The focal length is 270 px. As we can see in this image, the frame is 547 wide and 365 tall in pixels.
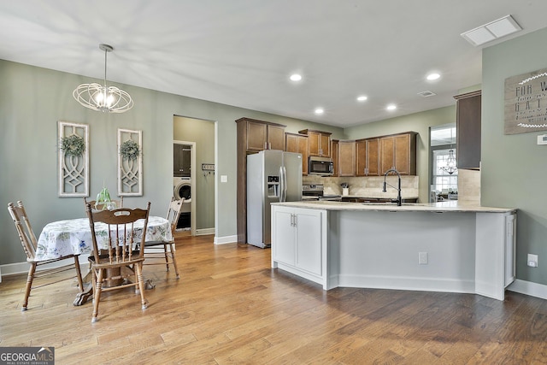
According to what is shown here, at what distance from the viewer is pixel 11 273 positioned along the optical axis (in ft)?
11.3

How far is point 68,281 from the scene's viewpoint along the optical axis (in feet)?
10.5

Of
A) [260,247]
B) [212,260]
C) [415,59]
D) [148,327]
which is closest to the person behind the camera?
[148,327]

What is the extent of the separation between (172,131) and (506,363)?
4.83 m

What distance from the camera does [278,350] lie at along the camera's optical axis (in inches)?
73.2

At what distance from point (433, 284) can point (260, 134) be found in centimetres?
384

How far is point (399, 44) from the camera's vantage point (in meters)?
3.03

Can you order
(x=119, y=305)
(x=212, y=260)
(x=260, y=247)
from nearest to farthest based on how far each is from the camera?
(x=119, y=305) → (x=212, y=260) → (x=260, y=247)

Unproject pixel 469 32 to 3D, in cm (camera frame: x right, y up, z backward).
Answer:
(196, 150, -274)

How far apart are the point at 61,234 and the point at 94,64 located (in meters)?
2.29

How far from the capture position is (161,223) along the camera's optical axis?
2.96m

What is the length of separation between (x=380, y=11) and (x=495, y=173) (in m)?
2.13

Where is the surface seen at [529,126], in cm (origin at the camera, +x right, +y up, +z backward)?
(258, 56, -277)

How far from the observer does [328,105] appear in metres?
5.42

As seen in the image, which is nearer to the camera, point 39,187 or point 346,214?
point 346,214

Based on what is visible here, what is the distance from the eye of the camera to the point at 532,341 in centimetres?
194

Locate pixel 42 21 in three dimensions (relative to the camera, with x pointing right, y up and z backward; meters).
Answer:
(-2.19, 1.52, -2.60)

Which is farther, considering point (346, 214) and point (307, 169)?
point (307, 169)

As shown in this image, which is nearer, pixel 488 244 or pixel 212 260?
pixel 488 244

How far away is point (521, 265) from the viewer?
2.83 m

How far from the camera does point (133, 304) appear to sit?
8.46 feet

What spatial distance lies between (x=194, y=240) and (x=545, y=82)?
563cm

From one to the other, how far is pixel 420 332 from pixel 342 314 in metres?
0.59
